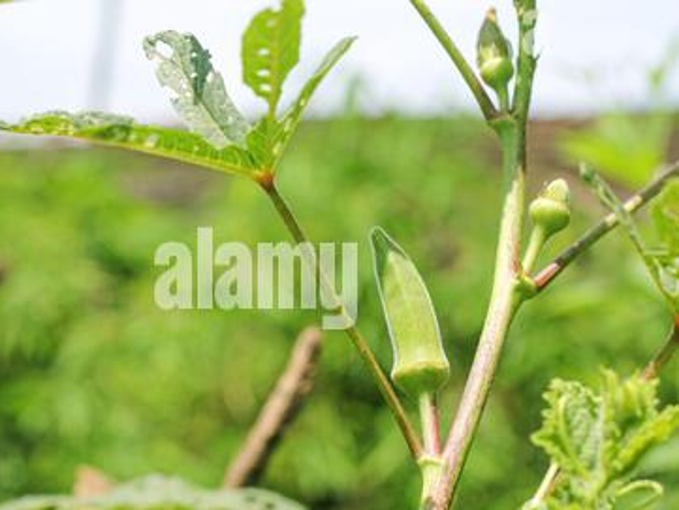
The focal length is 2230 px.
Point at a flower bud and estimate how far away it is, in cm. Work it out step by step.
Location: (493, 53)
Opposite edges: (489, 10), (497, 89)
Size in the image = sqrt((497 - 489)^2 + (89 - 10)^2) = 79 px
Physical size: about 4.2 cm
Distance from the camera = focal length * physical size / size in the image = 2230 * 4.2 / 79 = 118.6 cm
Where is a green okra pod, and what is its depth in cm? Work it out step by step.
Location: (409, 320)
Opposite edges: (380, 228), (429, 396)
Size in the image = sqrt((429 - 380)^2 + (396 - 228)^2) = 175 px
Physical size: about 9.2 cm
Distance from the camera = focal length * physical size / size in the image = 2230 * 9.2 / 175 = 117.2 cm
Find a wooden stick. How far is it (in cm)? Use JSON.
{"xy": [262, 439], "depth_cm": 161.2}
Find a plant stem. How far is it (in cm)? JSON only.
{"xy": [482, 354], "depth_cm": 113.8}
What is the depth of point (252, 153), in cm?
122.5
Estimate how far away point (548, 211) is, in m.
1.178
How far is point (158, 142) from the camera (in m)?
1.183
